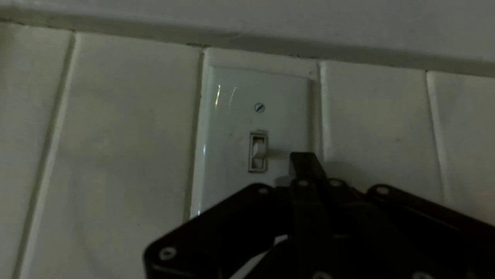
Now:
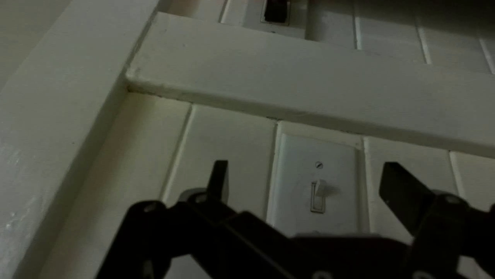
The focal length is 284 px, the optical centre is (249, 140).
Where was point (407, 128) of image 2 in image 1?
[376, 45]
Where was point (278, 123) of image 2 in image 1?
[204, 51]
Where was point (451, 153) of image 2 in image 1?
[429, 73]
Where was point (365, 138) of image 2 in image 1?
[322, 64]
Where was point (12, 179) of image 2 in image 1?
out of view
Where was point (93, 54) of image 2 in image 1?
out of view
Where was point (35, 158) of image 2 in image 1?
out of view
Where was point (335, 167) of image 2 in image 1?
[280, 109]
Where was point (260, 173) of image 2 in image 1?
[181, 127]
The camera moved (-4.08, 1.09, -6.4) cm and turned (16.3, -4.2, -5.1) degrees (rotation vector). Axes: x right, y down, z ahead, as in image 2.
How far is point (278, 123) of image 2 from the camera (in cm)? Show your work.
In image 1: (204, 51)
Lens distortion: small
With the camera's turn undone = (204, 51) rotated by (-16.3, 4.2, 5.1) degrees = (231, 132)
Parallax in x = 231 - 278 = -47 px
Pixels from centre = 231 - 249 = -18 px
Depth = (focal length × move right - pixels from centre × move ahead) / parallax = (284 × (-4.08) - (-18) × (-6.4)) / (-47) = (-1158.72 - 115.2) / (-47) = -1273.92 / (-47) = 27.1 cm
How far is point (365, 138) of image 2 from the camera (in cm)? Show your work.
In image 1: (322, 64)
Lens distortion: small
With the camera's turn undone = (322, 64) rotated by (-16.3, 4.2, 5.1) degrees = (345, 153)
Parallax in x = 345 - 365 = -20 px
Pixels from centre = 345 - 249 = 96 px
Depth = (focal length × move right - pixels from centre × move ahead) / parallax = (284 × (-4.08) - 96 × (-6.4)) / (-20) = (-1158.72 - (-614.4)) / (-20) = -544.32 / (-20) = 27.2 cm
